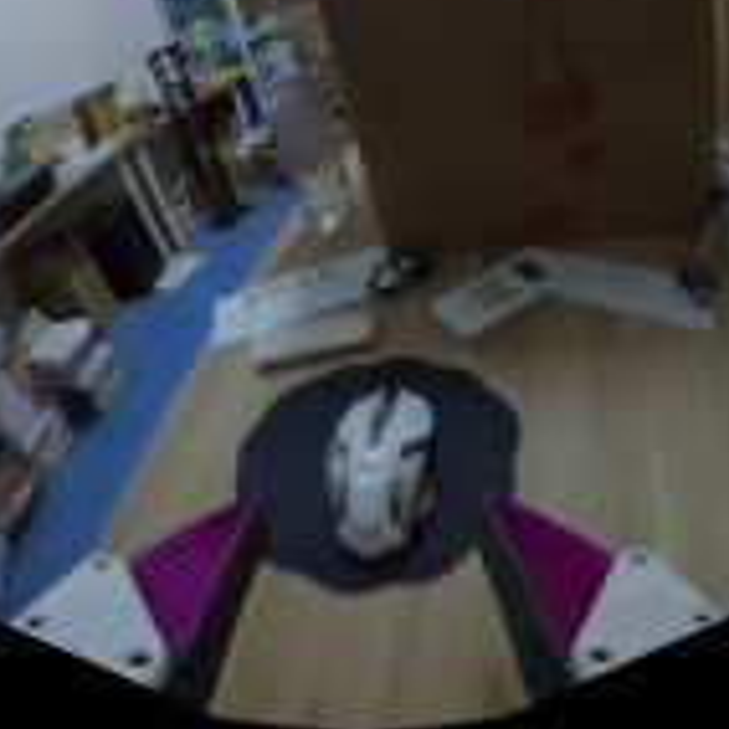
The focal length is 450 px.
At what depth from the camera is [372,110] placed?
1.235 feet

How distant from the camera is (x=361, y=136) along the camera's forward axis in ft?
1.30

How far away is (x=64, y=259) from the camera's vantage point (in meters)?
1.65

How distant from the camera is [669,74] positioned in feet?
0.95

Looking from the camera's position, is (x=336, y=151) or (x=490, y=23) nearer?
(x=490, y=23)

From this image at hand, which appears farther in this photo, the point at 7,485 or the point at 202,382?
the point at 7,485

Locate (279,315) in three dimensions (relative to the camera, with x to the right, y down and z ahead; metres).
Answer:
(-0.093, -0.053, 0.488)

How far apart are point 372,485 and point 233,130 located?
3.10 meters

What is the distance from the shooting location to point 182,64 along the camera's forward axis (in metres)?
2.00

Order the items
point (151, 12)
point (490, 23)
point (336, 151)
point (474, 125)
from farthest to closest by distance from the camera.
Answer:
1. point (151, 12)
2. point (336, 151)
3. point (474, 125)
4. point (490, 23)

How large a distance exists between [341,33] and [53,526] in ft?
5.17

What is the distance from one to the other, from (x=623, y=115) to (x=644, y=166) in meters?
0.07

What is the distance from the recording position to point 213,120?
8.318 ft

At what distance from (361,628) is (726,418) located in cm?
30.9

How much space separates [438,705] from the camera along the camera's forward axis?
198mm

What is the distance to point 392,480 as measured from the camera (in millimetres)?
269

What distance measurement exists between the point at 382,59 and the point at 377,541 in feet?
1.28

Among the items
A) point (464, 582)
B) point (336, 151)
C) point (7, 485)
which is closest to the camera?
point (464, 582)

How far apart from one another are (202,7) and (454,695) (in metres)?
3.71

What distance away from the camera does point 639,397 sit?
1.001 feet

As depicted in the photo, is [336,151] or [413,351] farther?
[336,151]

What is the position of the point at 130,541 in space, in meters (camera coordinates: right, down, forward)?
(-0.196, 0.154, 0.322)

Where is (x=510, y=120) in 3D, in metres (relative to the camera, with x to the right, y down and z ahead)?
(0.140, -0.228, 0.364)
